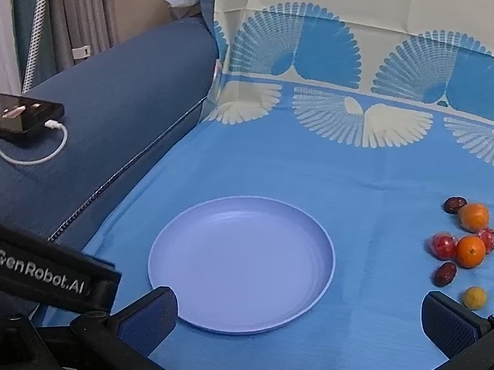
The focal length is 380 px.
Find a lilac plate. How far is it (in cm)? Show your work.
Pixel: (245, 265)
Endpoints: (148, 265), (334, 265)
Apparent span = 334 − 148 = 186 px
Actual span ≈ 19.7 cm
Distance = focal length × actual span / apparent span = 380 × 19.7 / 186 = 40.2 cm
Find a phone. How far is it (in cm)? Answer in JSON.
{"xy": [10, 117], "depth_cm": 33.5}
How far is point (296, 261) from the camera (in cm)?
40.9
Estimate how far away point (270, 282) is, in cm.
38.6
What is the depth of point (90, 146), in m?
0.412
